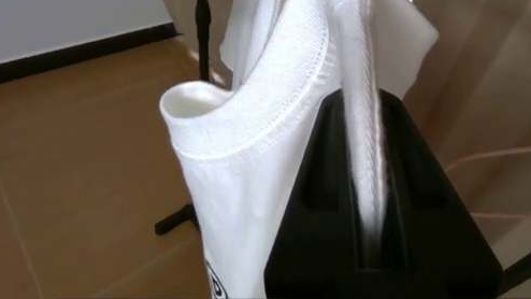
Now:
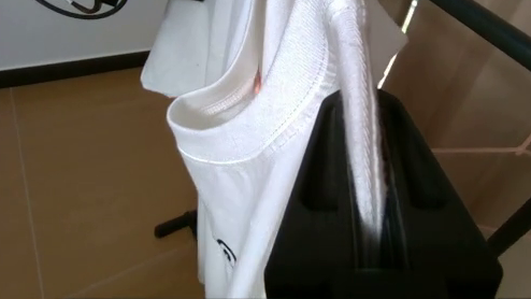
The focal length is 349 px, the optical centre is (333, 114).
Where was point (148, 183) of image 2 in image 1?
[140, 179]
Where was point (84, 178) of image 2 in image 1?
[69, 181]
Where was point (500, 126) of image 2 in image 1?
[530, 95]
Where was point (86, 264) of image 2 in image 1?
[87, 271]
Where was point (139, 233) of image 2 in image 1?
[138, 233]
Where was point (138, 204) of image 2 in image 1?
[132, 203]
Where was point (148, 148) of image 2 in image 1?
[135, 142]
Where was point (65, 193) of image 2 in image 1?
[51, 199]
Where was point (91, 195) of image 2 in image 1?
[81, 198]
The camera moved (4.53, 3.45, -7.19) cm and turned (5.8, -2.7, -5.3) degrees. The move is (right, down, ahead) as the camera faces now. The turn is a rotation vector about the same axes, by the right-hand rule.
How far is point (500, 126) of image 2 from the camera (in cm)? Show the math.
Match in image 1: (530, 95)
Lens distortion: small
Without the rotation = (530, 95) rotated by (-5.8, 2.7, 5.3) degrees = (552, 150)
Shift in x = 552 - 500 = 52 px
Pixels from centre = 552 - 333 = 219 px
Depth = (focal length * move right - pixels from centre * move ahead) / shift = (349 * 4.53 - 219 * (-7.19)) / 52 = (1580.97 - (-1574.61)) / 52 = 3155.58 / 52 = 60.7 cm
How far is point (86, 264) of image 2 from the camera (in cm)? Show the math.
Match in image 1: (87, 271)
Lens distortion: small
Without the rotation = (87, 271) rotated by (-5.8, 2.7, 5.3) degrees = (85, 286)
Shift in y = 286 - 264 = 22 px
Pixels from centre = 286 - 114 = 172 px
Depth = (focal length * move down - pixels from centre * move ahead) / shift = (349 * 3.45 - 172 * (-7.19)) / 22 = (1204.05 - (-1236.68)) / 22 = 2440.73 / 22 = 110.9 cm
